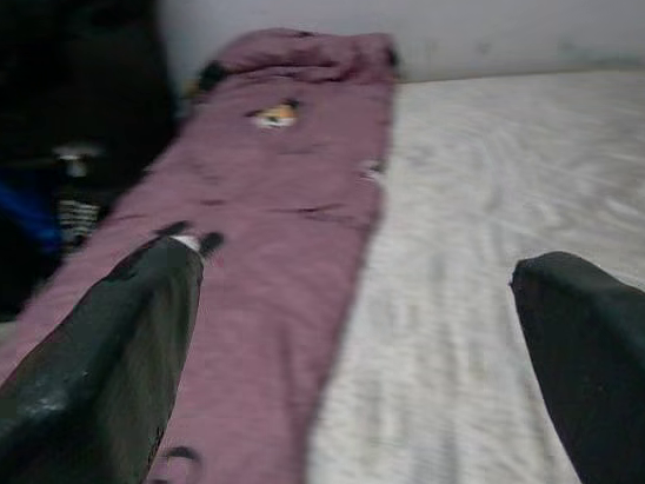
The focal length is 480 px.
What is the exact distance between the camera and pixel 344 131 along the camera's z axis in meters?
0.901

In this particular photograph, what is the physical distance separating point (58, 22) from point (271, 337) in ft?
2.383

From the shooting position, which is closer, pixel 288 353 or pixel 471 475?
pixel 471 475

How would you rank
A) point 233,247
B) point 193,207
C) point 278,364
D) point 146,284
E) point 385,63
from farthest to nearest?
point 385,63
point 193,207
point 233,247
point 278,364
point 146,284

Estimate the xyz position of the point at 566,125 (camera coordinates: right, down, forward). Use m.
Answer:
(0.452, -0.215, 0.884)

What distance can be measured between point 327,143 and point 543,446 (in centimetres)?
61.1

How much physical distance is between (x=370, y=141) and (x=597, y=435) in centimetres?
82.0

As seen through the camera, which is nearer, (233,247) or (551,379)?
(551,379)

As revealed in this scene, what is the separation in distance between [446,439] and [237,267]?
321 mm

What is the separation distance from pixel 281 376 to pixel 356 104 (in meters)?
0.688

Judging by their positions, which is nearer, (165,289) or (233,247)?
(165,289)

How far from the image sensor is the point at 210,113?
1.049m

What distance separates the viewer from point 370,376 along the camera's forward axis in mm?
484

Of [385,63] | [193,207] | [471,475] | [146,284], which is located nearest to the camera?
[146,284]

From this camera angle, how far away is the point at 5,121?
3.187 ft

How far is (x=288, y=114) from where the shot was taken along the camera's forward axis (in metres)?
0.985

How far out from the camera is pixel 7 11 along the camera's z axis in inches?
32.41

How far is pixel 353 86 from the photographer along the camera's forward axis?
3.487 feet

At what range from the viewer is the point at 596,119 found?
2.915ft

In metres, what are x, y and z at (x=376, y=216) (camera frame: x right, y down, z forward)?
(0.079, -0.037, 0.699)

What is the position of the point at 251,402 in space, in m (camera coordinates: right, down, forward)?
(-0.065, 0.147, 0.435)

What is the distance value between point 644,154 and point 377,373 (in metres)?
0.619

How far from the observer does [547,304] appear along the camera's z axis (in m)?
0.089
